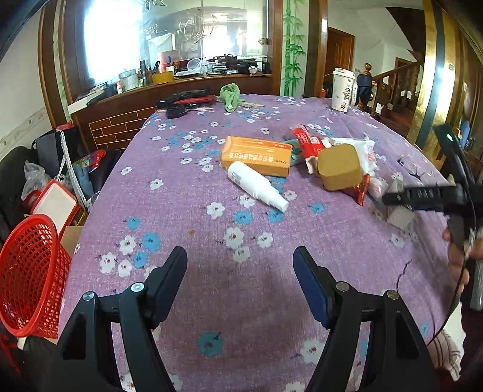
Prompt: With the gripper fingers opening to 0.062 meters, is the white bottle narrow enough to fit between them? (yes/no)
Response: Yes.

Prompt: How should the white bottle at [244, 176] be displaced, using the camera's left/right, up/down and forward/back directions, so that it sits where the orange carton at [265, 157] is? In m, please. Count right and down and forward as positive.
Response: (+0.033, -0.032, +0.024)

